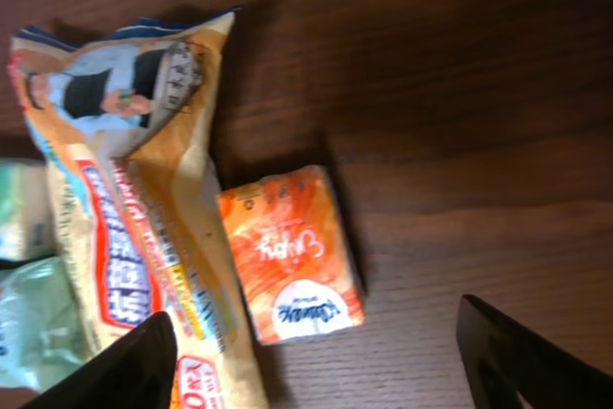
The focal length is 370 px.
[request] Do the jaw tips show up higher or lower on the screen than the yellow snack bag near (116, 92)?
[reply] lower
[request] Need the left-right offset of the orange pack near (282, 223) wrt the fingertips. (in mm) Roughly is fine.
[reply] left: 11 mm
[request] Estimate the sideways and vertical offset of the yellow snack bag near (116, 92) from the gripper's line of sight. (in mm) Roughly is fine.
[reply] left: 72 mm; up: 52 mm
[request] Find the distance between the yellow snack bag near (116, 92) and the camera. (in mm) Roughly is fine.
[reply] 139 mm
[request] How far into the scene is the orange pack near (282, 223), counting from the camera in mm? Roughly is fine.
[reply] 162 mm
